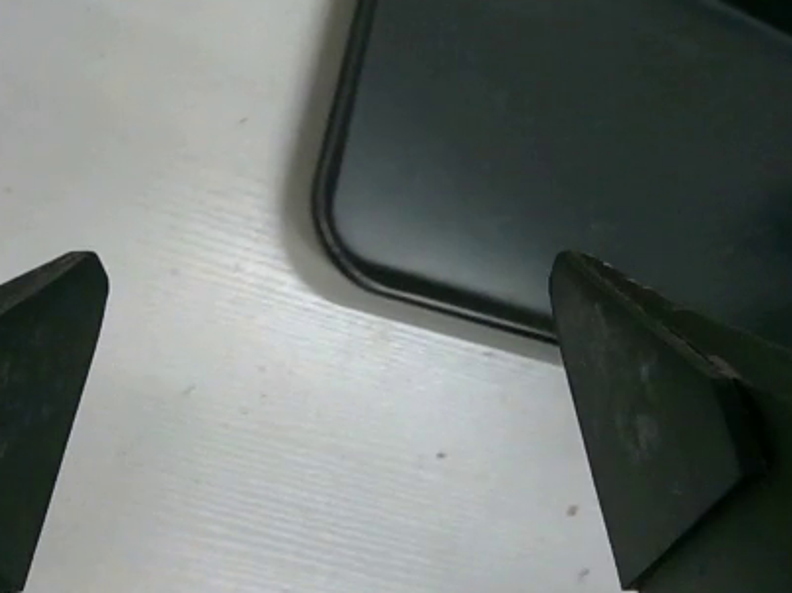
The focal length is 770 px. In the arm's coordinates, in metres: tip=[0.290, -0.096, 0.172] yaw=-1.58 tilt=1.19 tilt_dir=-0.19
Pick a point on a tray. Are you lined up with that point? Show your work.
Tray: at (574, 77)
Where the gripper would land if lowered vertically: (167, 334)
Error right in the image ≈ 0.198 m
Error up in the image ≈ 0.135 m
Image right, in the arm's axes = (cos(yaw), sin(yaw)) = (cos(-1.58), sin(-1.58)) = (-0.009, -1.000)
Image up, in the arm's axes = (-sin(yaw), cos(yaw)) = (1.000, -0.009)
Move = error right * image right + error up * image up = 0.198 * (-0.009, -1.000) + 0.135 * (1.000, -0.009) = (0.133, -0.199) m
Target = tip + move = (0.290, -0.096) + (0.133, -0.199) = (0.423, -0.295) m
Length of the move = sqrt(0.133^2 + (-0.199)^2) = 0.239 m
Lined up (within 0.02 m)? 0.239 >= 0.02, so no
